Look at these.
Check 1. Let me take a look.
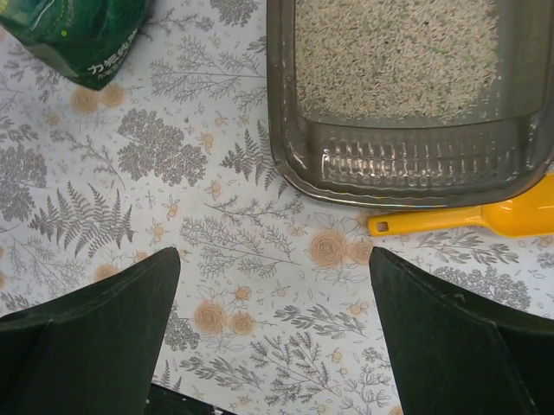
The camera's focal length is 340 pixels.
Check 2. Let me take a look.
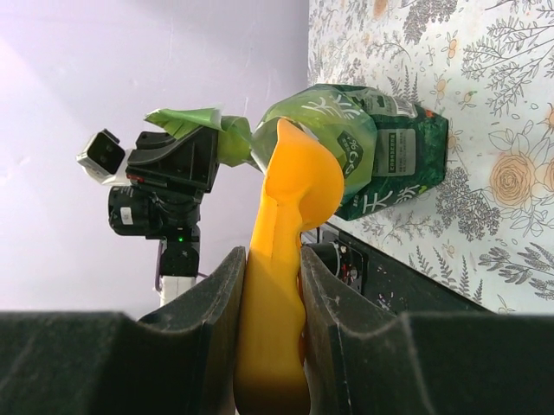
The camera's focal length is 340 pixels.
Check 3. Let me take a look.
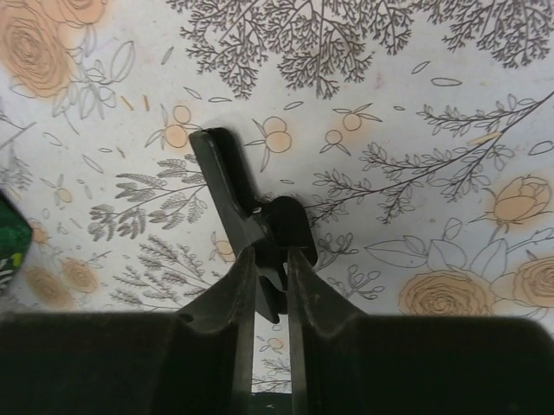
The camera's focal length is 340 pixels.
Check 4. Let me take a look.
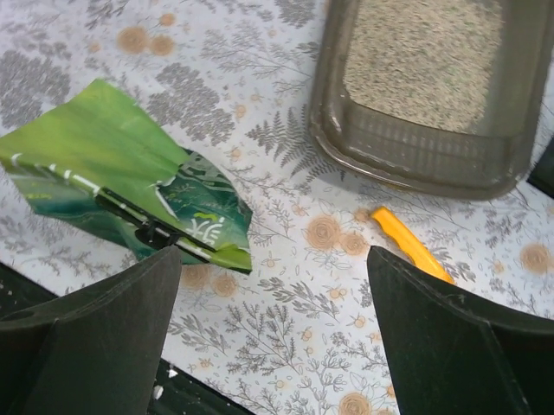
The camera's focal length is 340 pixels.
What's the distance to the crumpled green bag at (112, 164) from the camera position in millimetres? about 284 mm
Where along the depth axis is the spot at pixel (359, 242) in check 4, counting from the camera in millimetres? about 437 mm
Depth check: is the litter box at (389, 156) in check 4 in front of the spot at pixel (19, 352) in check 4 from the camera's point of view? no
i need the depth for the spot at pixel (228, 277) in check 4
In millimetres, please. about 430 mm
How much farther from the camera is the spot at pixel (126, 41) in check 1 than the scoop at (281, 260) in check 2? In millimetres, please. 259 mm
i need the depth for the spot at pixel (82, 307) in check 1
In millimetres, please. about 82 mm
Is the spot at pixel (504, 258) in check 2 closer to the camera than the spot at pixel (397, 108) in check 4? yes
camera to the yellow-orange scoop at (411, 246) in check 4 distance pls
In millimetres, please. about 409 mm
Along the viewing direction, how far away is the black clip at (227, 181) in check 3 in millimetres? about 143 mm
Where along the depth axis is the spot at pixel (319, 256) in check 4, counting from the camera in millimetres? about 435 mm
